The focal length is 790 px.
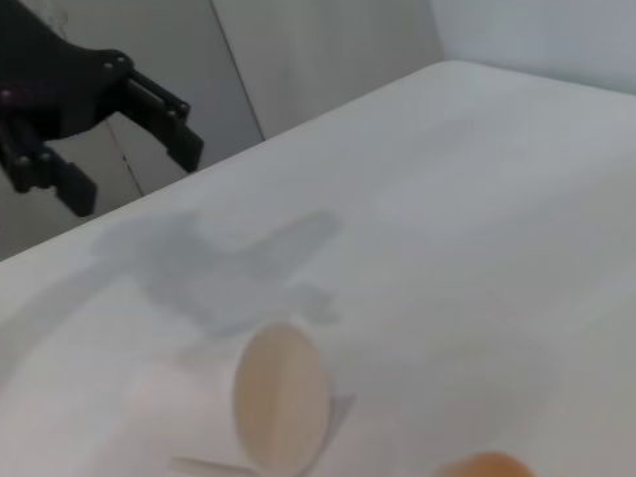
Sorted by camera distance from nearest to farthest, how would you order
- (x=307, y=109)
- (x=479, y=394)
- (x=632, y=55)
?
(x=479, y=394), (x=632, y=55), (x=307, y=109)

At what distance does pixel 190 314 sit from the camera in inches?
21.61

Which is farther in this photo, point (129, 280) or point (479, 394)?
point (129, 280)

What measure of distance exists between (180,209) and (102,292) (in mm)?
133

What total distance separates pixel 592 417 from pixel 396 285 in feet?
0.57

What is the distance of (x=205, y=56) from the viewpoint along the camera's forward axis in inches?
71.44

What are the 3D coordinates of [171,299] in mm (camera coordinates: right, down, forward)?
(-107, 45, 576)

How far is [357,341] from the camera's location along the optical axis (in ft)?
1.51

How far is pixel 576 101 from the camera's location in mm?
676

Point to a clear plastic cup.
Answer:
(273, 400)

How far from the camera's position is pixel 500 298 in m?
0.46

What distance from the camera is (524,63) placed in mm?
772

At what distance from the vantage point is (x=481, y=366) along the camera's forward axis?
1.344 feet

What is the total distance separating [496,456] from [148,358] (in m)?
0.25

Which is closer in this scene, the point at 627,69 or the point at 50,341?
the point at 50,341

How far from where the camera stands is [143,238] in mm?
690

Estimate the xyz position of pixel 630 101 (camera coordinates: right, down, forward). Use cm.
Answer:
(25.1, -11.0, 64.2)

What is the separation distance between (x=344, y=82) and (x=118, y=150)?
0.71 m
